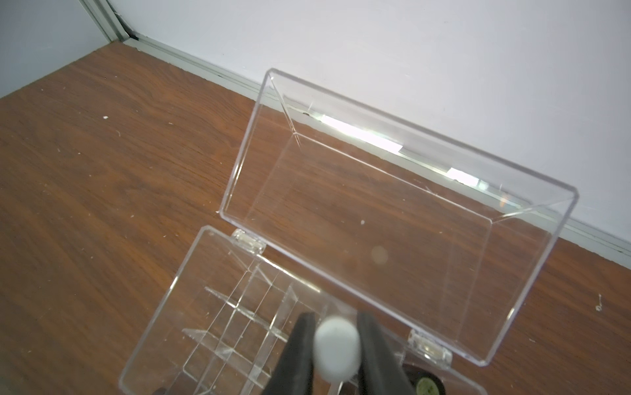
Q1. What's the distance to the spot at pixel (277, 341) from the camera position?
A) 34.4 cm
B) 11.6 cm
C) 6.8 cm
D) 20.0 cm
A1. D)

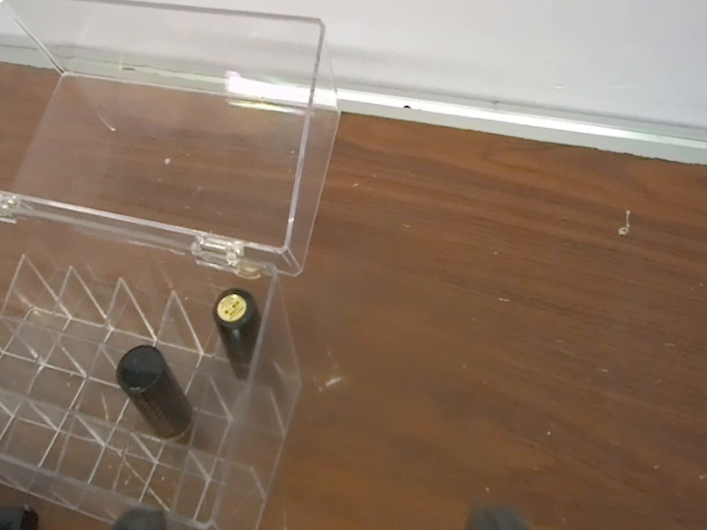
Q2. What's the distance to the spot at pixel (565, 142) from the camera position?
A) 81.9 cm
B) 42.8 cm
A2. B)

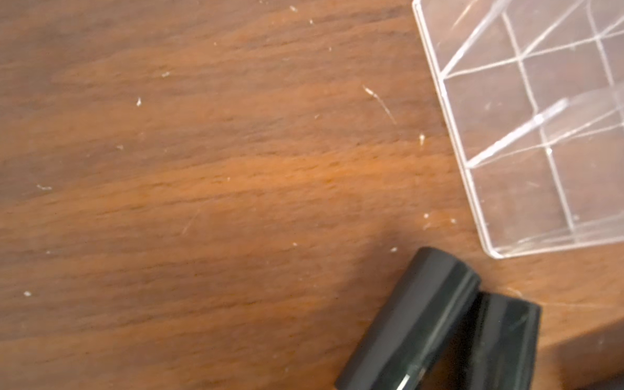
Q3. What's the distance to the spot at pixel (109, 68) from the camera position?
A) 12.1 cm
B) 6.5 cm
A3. A)

